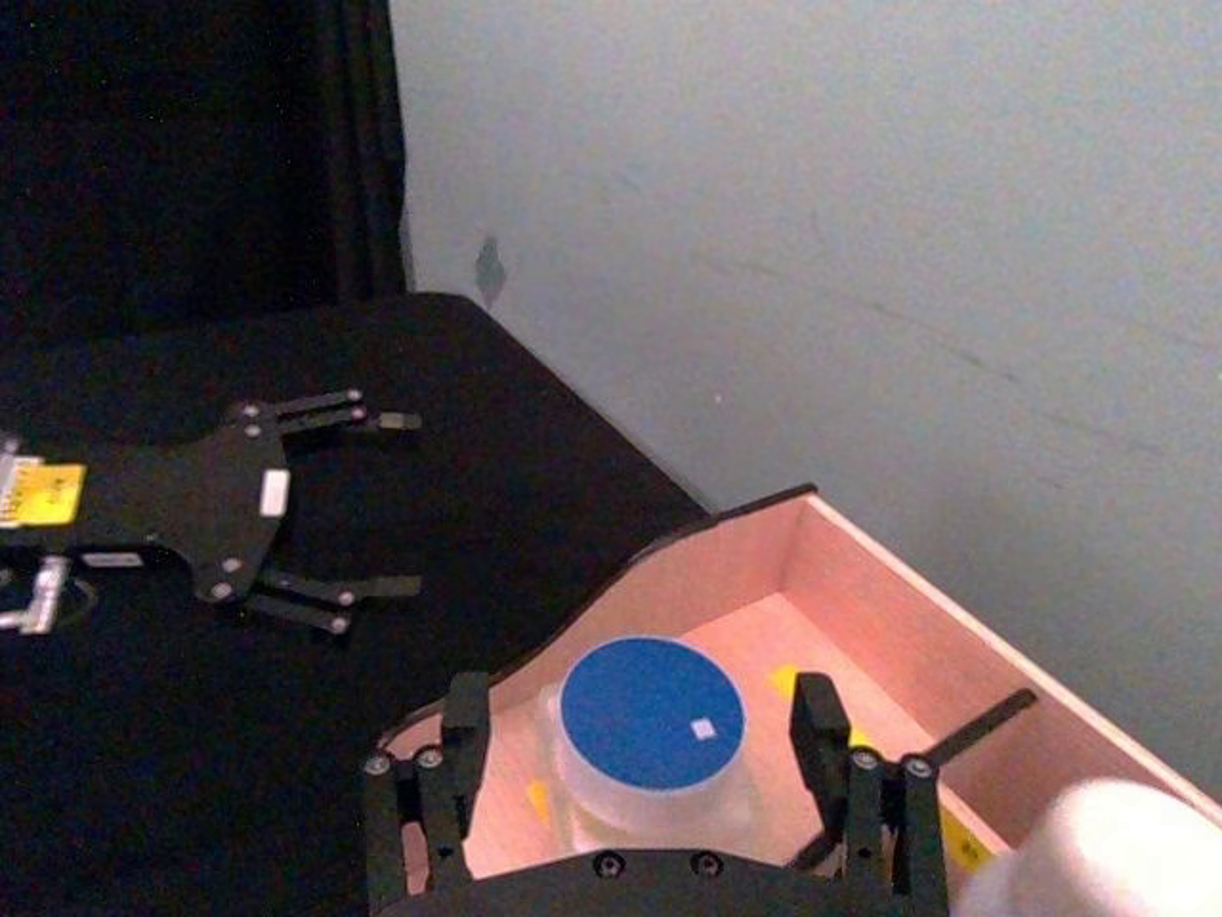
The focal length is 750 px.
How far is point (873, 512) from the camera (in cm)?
40.2
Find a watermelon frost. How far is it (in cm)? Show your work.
Pixel: (653, 717)
Opposite edges: (554, 740), (741, 742)
Size in pixels = √((741 − 554)² + (742 − 740)²) = 187 px
Physical size ≈ 5.1 cm
Depth = focal length × physical size ÷ size in pixels = 750 × 5.1 ÷ 187 = 20.5 cm
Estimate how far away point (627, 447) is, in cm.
57.8
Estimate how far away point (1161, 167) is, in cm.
25.0
